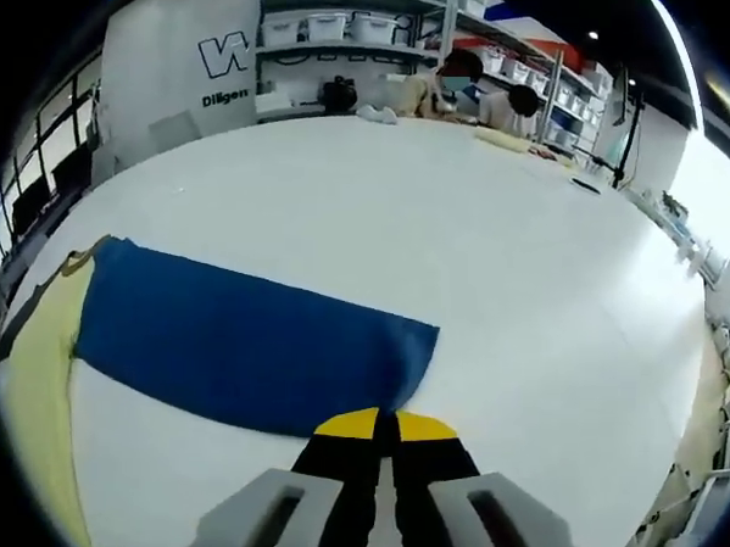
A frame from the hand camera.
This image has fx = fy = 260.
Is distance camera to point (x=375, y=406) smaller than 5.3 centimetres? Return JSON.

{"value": false}

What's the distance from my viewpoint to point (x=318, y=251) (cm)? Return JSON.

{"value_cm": 21.3}

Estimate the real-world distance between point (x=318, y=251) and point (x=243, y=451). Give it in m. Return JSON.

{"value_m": 0.160}

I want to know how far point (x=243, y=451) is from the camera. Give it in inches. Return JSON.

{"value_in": 3.8}

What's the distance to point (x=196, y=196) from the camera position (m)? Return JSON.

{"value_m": 0.310}

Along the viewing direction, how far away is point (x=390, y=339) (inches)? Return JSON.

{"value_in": 5.7}

